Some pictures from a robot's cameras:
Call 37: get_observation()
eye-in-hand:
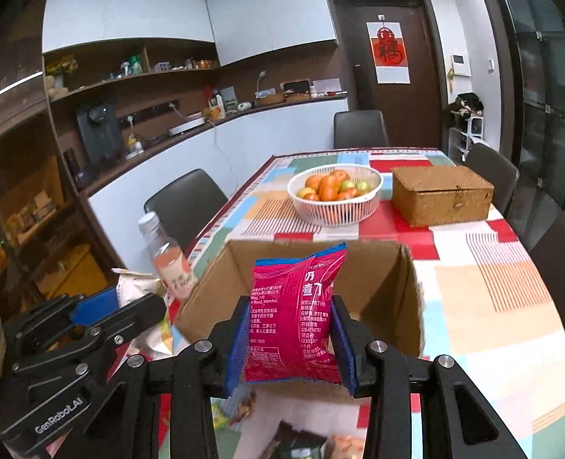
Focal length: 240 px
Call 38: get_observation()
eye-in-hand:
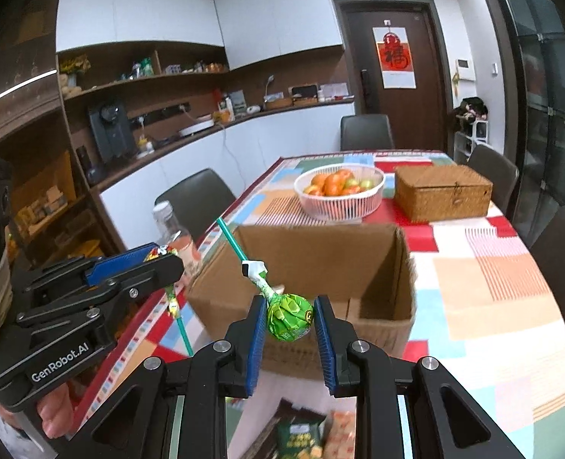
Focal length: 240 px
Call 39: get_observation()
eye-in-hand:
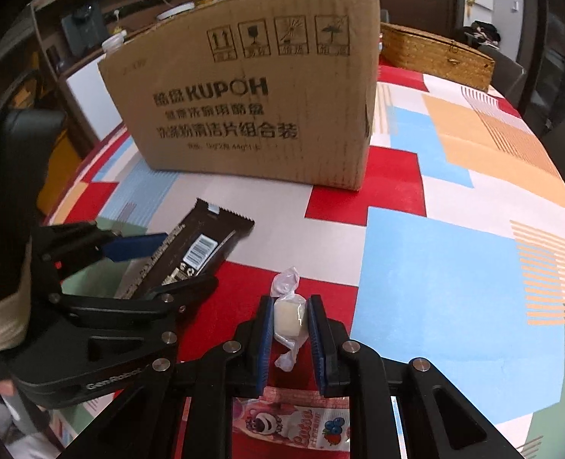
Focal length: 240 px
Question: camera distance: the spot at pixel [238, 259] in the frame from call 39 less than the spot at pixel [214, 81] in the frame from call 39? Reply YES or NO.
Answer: NO.

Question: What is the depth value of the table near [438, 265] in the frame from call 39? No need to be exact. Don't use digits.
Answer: Fourteen centimetres.

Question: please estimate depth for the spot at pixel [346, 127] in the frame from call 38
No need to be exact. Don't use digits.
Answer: One hundred fifty-seven centimetres.

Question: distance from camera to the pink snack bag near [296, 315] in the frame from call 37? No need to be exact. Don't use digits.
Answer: Ten centimetres.

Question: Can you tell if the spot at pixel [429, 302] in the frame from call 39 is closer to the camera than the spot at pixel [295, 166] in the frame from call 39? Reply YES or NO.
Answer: YES.

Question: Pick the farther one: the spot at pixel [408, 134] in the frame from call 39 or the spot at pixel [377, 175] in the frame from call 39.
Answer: The spot at pixel [408, 134] in the frame from call 39.

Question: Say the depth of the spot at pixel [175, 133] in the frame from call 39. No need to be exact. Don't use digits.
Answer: Eighteen centimetres.

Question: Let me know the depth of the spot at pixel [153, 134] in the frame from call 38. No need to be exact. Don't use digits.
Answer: One hundred forty-three centimetres.

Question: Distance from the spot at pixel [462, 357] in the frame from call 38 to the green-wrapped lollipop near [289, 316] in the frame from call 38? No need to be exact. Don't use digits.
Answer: Thirty centimetres.

